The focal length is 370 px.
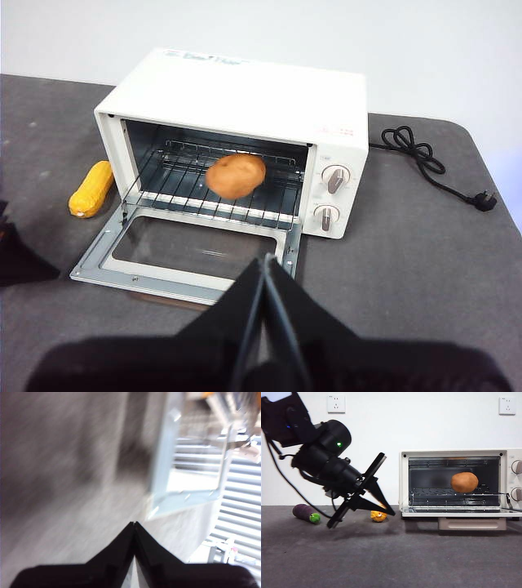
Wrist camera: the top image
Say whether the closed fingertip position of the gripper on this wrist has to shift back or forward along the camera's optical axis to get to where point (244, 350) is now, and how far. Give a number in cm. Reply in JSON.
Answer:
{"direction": "back", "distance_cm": 5.0}

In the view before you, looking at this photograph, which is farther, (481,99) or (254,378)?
(481,99)

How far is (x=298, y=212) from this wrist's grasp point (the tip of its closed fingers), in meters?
0.431

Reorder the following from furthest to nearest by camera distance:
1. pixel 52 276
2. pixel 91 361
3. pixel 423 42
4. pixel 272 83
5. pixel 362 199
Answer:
pixel 423 42 > pixel 362 199 > pixel 272 83 > pixel 52 276 > pixel 91 361

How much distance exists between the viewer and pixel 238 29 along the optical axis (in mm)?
785

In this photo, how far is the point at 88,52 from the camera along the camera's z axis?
2.786 ft

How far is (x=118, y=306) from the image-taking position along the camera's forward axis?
1.639ft

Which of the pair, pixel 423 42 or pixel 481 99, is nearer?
pixel 423 42

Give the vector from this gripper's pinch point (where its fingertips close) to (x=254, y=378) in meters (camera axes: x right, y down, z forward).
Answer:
(-0.004, 0.027, -0.027)

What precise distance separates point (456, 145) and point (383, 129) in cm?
16.3

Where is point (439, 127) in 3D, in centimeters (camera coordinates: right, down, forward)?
(41.0, -16.0, 88.2)

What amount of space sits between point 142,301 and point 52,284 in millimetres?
129

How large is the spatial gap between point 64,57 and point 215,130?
0.614m

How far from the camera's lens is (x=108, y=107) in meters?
0.480

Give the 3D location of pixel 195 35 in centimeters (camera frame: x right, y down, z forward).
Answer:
(-15.7, -34.7, 80.1)

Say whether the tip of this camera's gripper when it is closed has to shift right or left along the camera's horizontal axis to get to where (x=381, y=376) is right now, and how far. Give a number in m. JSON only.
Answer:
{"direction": "right", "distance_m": 0.016}

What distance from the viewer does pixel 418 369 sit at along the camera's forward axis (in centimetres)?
5.3

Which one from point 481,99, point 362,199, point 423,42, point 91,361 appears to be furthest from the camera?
point 481,99

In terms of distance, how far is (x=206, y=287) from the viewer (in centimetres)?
51.4

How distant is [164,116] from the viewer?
1.555 ft

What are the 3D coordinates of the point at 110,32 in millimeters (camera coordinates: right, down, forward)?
(-345, -357, 813)

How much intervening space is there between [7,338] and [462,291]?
2.048 feet

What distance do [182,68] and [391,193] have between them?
1.427ft

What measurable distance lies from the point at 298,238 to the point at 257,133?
0.626ft

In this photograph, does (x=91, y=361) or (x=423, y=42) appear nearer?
(x=91, y=361)

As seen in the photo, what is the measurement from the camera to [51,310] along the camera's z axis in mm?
487

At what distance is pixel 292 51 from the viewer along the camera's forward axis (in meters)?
0.811
